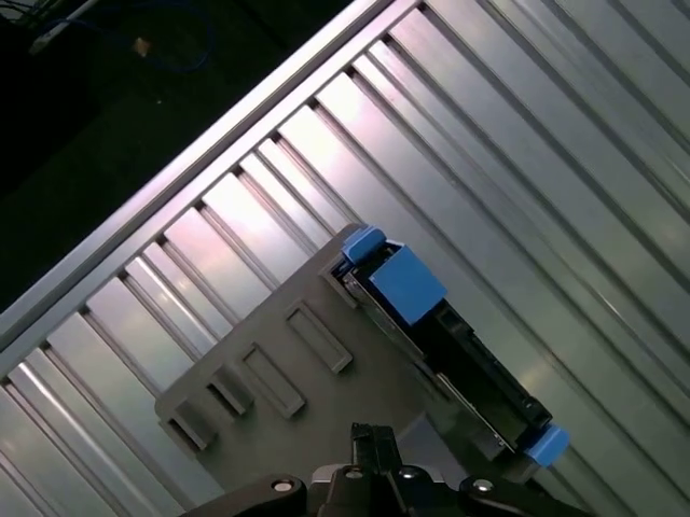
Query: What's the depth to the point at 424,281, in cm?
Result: 17.2
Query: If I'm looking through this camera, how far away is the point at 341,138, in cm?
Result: 33.4
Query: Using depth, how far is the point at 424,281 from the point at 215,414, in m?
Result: 0.216
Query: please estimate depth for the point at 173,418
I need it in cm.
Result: 29.1
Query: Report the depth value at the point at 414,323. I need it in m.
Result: 0.171
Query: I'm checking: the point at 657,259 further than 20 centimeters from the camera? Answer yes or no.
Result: Yes.
